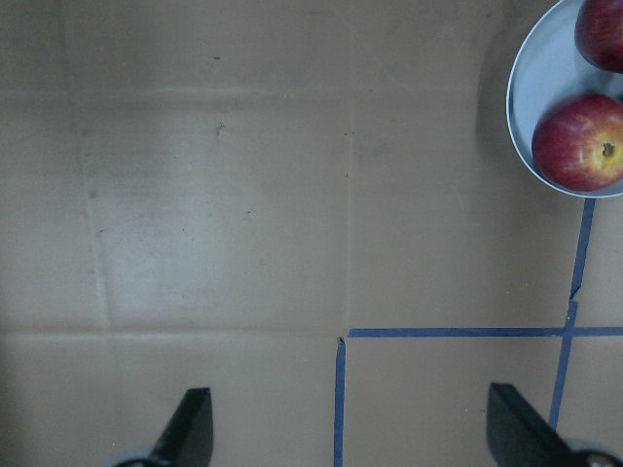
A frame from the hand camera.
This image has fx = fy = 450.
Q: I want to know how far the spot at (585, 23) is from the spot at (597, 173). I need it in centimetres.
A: Approx. 11.7 cm
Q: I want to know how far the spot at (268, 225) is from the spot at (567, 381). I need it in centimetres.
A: Approx. 36.2 cm
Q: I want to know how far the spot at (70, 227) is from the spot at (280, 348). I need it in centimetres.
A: Approx. 24.0 cm
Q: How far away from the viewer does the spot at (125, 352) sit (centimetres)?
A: Approx. 47.0 cm
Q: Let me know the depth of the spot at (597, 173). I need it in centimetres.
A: Approx. 35.2 cm
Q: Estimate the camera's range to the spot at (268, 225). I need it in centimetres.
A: Approx. 43.4 cm
